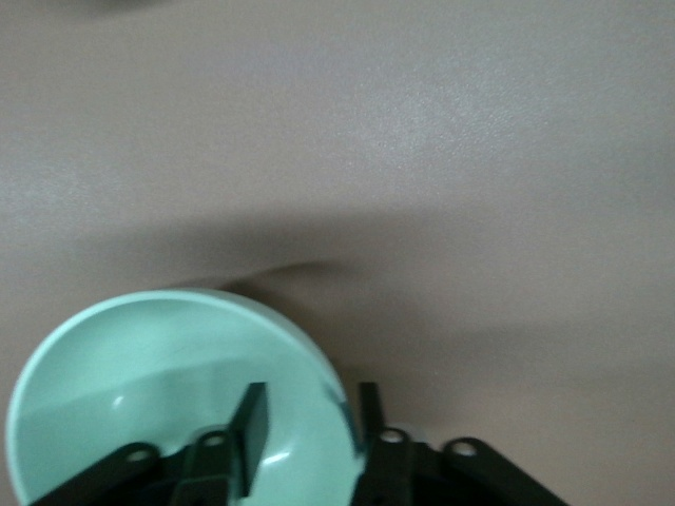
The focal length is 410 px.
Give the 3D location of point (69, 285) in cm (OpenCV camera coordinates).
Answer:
(-12.9, 1.4, 19.2)

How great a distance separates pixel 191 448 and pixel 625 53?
0.213 meters

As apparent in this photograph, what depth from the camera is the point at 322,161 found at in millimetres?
176

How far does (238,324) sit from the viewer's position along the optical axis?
0.192 meters

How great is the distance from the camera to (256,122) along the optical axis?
17.4 centimetres

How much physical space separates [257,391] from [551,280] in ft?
0.436

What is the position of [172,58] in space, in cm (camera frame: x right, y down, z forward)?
(-7.1, -8.3, 17.2)

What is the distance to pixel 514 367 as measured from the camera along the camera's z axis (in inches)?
7.36

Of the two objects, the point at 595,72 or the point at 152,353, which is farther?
the point at 152,353

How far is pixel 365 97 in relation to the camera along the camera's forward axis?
6.71 inches

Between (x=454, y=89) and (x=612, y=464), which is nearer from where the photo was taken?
(x=454, y=89)

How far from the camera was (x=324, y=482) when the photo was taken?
18.6 cm

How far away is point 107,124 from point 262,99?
0.230 feet

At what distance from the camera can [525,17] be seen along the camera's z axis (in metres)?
0.162

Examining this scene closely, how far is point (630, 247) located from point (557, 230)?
0.106 feet

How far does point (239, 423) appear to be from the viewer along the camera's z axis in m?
0.129

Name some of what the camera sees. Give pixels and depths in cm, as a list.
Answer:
- green bowl (159,391): 20.1 cm
